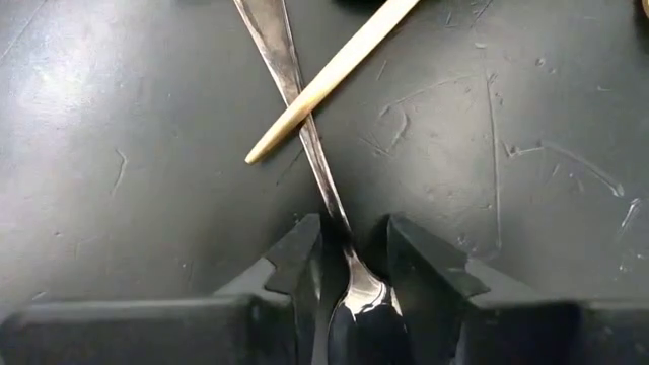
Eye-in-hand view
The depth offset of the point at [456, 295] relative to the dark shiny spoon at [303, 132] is -0.036 metres.
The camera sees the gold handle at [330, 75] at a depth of 0.098 metres.
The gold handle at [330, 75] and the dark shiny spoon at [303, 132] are 0.019 metres apart.
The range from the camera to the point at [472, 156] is 0.099 metres.
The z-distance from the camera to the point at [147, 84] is 0.103 metres.
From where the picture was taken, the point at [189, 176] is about 0.102 metres away.
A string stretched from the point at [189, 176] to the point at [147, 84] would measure 0.032 metres.
